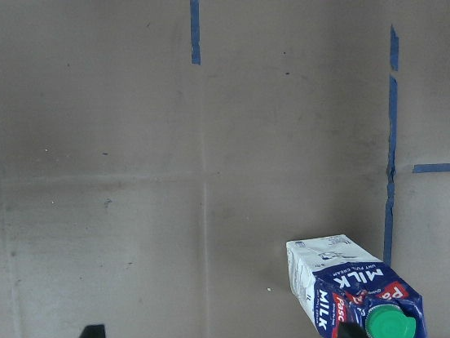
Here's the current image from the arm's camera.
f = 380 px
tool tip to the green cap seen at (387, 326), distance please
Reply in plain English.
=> 201 millimeters.
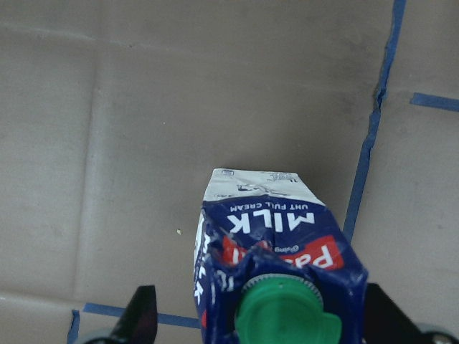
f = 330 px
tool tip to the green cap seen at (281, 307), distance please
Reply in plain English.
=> 51 millimeters.
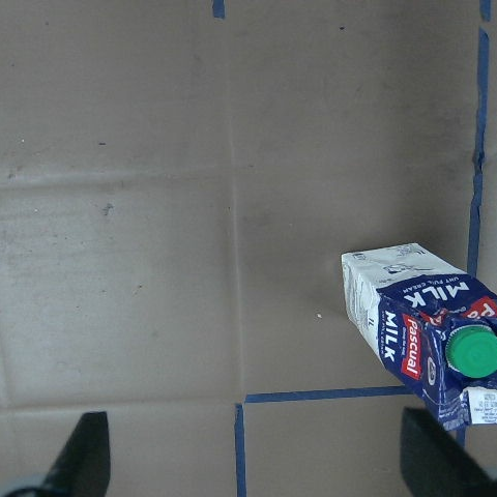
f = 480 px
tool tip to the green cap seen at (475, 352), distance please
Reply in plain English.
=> 194 millimeters.
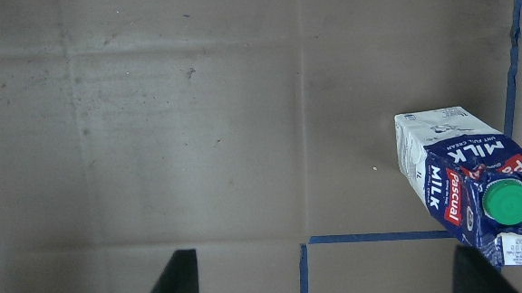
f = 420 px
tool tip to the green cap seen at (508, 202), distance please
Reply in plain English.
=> 190 millimeters.
